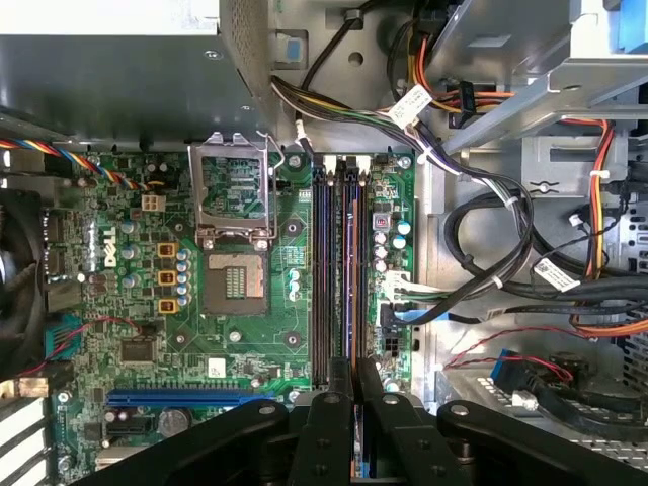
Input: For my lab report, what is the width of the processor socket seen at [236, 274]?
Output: ~4.0 cm
